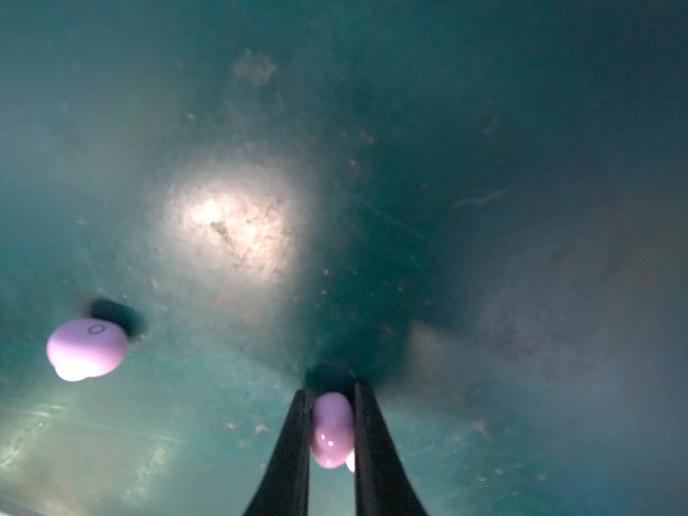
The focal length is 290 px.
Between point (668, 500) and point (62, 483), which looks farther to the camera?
point (62, 483)

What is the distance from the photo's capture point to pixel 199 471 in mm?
129

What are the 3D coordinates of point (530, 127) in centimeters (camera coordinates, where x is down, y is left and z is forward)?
(-2.5, -3.8, 6.1)

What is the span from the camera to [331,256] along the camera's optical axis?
0.077m

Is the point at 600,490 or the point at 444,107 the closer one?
the point at 444,107

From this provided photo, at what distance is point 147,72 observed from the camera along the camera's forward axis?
0.060 metres

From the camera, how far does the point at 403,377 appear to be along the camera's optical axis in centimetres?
9.5

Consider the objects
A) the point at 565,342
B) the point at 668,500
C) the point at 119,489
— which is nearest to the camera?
the point at 565,342

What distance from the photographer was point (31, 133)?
0.067m

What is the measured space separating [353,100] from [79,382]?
0.458ft

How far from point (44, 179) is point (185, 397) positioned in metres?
0.080

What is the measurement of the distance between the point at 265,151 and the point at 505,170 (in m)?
0.054

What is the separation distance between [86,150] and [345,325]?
0.271ft

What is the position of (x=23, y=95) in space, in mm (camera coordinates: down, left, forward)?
(-38, 80, 63)

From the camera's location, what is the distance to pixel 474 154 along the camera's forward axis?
6.4cm

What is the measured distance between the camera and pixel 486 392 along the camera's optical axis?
0.095m

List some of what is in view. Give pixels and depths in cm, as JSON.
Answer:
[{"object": "loose earbud", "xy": [86, 349], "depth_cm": 8.4}, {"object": "gripped earbud", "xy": [331, 428], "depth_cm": 8.6}, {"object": "table mat", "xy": [488, 134], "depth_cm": 6.2}]

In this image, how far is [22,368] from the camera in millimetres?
109
